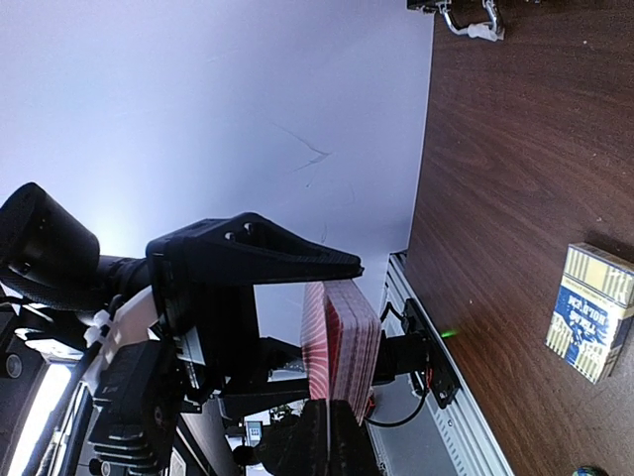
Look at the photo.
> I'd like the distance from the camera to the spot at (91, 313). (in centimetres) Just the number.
18.0
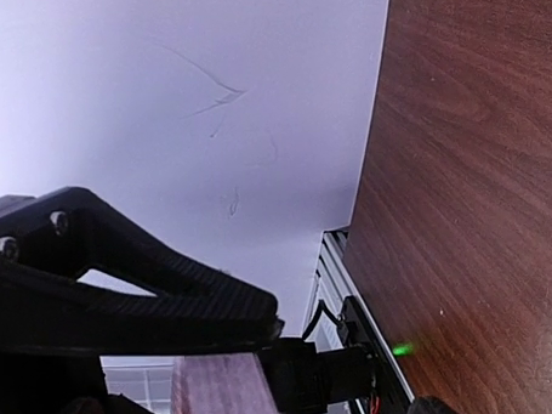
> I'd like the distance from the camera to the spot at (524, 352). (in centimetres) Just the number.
23.5
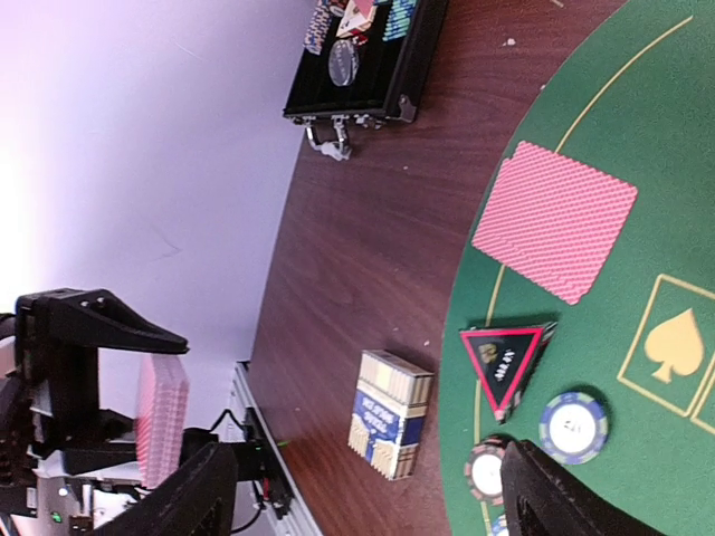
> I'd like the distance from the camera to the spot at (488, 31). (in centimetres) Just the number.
25.3
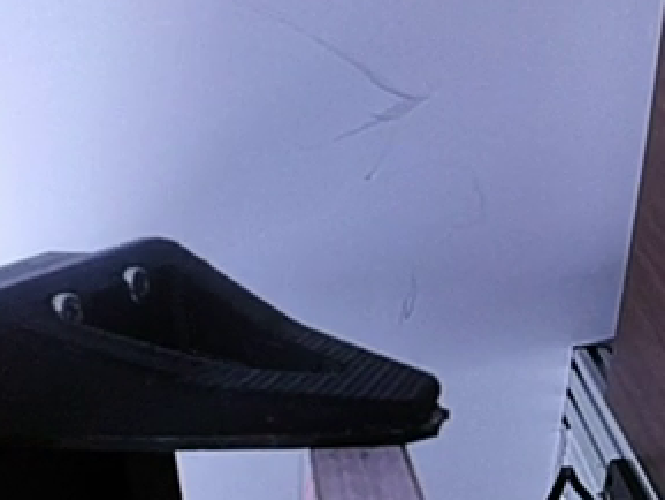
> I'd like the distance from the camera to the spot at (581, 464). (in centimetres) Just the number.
59.2
